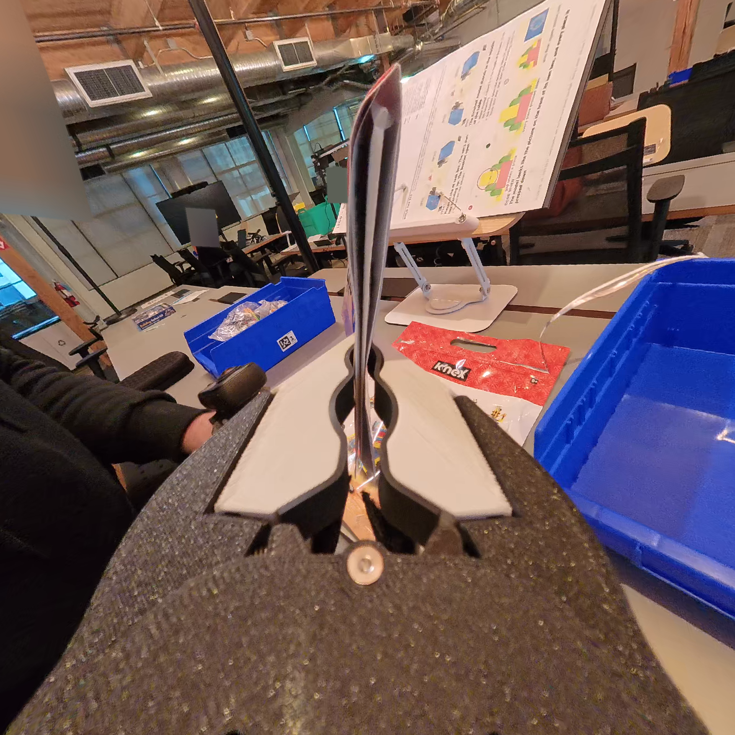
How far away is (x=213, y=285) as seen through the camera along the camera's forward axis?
4.48 m

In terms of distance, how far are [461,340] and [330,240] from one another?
277.6 centimetres

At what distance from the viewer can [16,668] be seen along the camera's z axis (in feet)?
0.68

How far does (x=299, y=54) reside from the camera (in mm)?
4669

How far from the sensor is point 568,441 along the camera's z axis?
254 millimetres

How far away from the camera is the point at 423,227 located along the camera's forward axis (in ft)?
1.57

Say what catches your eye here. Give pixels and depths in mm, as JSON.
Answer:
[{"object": "stand", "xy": [449, 302], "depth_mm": 605}, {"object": "large blue bin", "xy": [656, 417], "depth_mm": 299}, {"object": "small blue bin", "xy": [270, 330], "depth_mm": 620}, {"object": "instruction sheet", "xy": [497, 119], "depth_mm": 430}]

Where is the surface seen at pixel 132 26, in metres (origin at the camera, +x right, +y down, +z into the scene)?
(-2.653, -3.849, 3.478)

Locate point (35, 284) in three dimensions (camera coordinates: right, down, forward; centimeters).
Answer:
(-406.1, -101.5, 377.5)

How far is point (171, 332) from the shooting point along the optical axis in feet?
5.05

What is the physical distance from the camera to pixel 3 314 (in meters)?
4.63

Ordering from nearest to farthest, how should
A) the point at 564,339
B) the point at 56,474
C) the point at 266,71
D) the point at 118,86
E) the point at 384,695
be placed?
the point at 384,695 < the point at 56,474 < the point at 564,339 < the point at 118,86 < the point at 266,71

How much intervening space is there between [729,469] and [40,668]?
540 millimetres

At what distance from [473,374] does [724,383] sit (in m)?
0.24

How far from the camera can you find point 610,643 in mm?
46

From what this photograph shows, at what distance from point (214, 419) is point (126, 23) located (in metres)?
5.72

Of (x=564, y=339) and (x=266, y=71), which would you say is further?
(x=266, y=71)

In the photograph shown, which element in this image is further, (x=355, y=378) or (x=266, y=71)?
(x=266, y=71)
